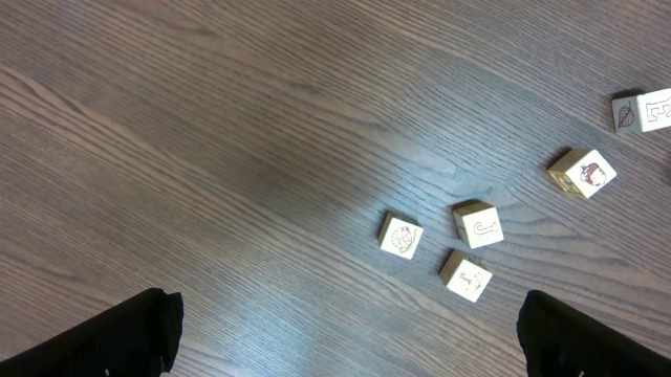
Operator: I need the pale wooden cube @ (642, 111) at the small wooden cube @ (476, 216). Do I move it left or right in the picture?
Robot: Left.
Operator: Taking the small wooden cube @ (476, 216) as the reference point, is the red drawing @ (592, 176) to the right or to the left in the picture?
Robot: Right.
Operator: Considering only width, is the small wooden cube @ (476, 216) too wide to pass between fingers opened to 2 inches? Answer yes or no.
Robot: No.
Operator: In this photo, would you say the pale wooden cube @ (642, 111) is down or up from the red drawing?
Robot: Up.
Operator: In the image, is the pale wooden cube @ (642, 111) up or down from the small wooden cube @ (476, 216)?
Robot: Up.
